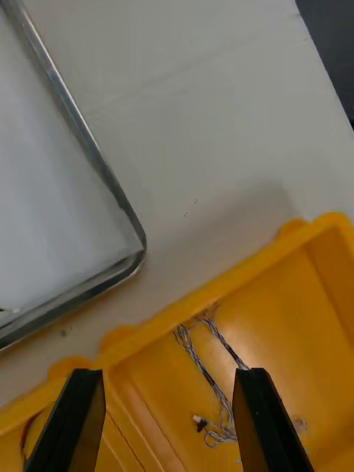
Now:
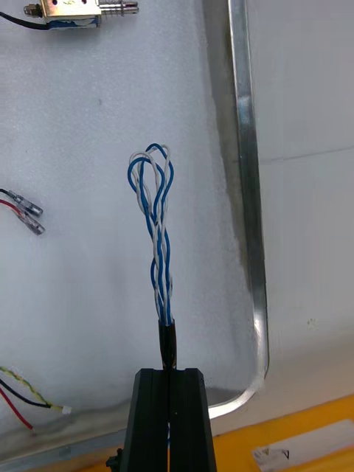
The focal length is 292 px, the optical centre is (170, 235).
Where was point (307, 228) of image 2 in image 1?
[149, 143]
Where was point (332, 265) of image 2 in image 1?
[181, 162]
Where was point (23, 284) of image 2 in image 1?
out of view
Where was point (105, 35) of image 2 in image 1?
out of view
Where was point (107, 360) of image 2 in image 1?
[38, 271]
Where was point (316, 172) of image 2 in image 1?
[137, 104]
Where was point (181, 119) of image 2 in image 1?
[30, 100]
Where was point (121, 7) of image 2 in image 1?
out of view
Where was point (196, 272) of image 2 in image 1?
[78, 192]
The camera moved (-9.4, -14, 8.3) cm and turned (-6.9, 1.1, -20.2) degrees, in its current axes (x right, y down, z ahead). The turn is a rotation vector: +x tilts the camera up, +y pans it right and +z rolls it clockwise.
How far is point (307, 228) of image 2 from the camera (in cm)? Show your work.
Match in image 1: (149, 143)
Lens distortion: small
Without the rotation = (149, 143) rotated by (6.9, -1.1, 20.2) degrees = (183, 101)
Shift in y = 101 − 228 = -127 px
Pixels from centre = 101 − 235 = -134 px
Depth = (focal length × move down − pixels from centre × move ahead) / shift = (292 × (-14) − (-134) × 8.3) / (-127) = (-4088 − (-1112.2)) / (-127) = -2975.8 / (-127) = 23.4 cm
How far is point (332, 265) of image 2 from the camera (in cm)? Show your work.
Match in image 1: (181, 162)
Lens distortion: small
Without the rotation = (181, 162) rotated by (6.9, -1.1, 20.2) degrees = (207, 132)
Shift in y = 132 − 265 = -133 px
Pixels from centre = 132 − 235 = -103 px
Depth = (focal length × move down − pixels from centre × move ahead) / shift = (292 × (-14) − (-103) × 8.3) / (-133) = (-4088 − (-854.9)) / (-133) = -3233.1 / (-133) = 24.3 cm
